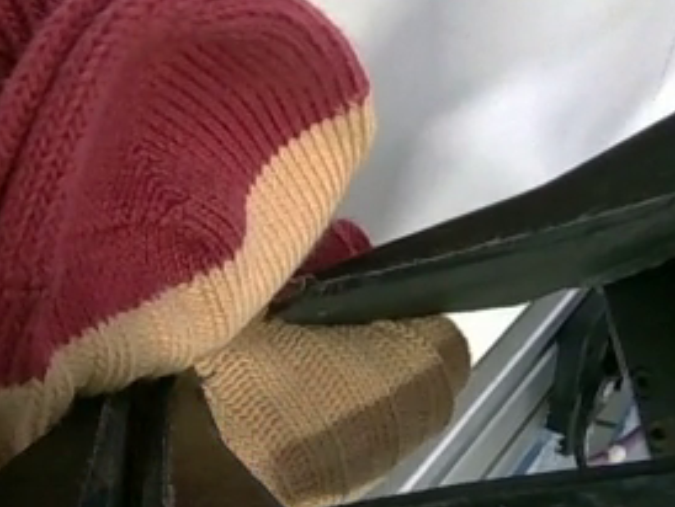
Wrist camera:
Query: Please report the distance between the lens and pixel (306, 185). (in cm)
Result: 14.2 cm.
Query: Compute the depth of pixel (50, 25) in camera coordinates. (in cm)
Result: 10.6 cm.
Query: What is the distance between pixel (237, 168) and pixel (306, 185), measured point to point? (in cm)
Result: 1.4 cm.
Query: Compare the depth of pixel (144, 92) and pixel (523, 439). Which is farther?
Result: Pixel (523, 439).
